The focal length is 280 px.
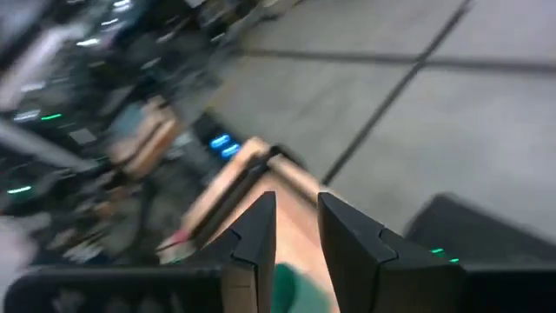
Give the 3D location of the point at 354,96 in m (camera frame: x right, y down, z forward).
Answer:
(0.563, -0.418, 2.061)

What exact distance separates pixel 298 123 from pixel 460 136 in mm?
1209

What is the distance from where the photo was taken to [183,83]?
13.865 ft

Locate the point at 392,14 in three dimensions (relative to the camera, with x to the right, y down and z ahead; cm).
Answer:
(96.8, -117.2, 235.8)

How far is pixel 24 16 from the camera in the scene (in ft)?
10.408

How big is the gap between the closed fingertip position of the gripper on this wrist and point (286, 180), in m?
0.543

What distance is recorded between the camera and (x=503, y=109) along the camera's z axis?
1.288 metres

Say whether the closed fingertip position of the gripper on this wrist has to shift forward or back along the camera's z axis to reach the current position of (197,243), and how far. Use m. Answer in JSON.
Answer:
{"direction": "forward", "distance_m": 0.604}

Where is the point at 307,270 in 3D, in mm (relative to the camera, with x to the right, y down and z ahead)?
(53, 200, 488)

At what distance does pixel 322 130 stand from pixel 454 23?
1091 mm

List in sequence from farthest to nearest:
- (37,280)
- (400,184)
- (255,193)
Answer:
1. (400,184)
2. (255,193)
3. (37,280)

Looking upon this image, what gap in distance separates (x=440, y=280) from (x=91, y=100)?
4.264m

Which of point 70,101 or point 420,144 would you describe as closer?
point 420,144

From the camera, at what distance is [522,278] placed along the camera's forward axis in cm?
3.6

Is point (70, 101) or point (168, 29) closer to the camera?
point (70, 101)

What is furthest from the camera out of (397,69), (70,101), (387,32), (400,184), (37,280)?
(70,101)

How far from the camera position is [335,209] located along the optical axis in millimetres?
91

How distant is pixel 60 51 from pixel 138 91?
36.98 inches

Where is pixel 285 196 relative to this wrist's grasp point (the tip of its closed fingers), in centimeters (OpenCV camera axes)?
(0.9, 7.5, 52.2)

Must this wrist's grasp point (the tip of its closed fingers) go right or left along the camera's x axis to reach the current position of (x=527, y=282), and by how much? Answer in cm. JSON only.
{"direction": "right", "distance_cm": 2.2}

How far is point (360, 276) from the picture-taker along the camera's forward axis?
0.071 m

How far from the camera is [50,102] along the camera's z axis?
3289mm

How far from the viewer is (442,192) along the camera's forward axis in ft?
4.102

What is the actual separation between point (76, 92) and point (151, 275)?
13.992ft

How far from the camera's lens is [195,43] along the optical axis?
4304 mm

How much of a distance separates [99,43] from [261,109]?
2.420 meters

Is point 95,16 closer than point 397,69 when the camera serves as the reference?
No
